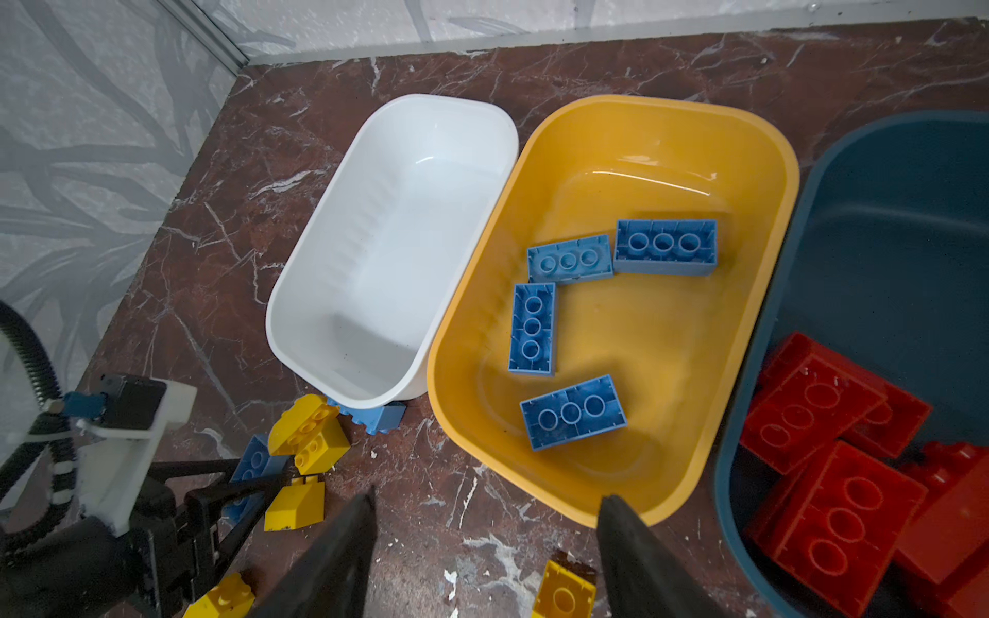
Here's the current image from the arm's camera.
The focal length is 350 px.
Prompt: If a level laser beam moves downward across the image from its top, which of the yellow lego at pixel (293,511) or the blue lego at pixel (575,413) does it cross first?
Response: the blue lego

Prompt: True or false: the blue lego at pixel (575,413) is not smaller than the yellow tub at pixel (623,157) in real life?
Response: false

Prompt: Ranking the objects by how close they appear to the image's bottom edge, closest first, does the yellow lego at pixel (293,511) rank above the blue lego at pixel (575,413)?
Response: yes

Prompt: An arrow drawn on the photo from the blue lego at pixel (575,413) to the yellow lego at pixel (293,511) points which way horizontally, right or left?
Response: left

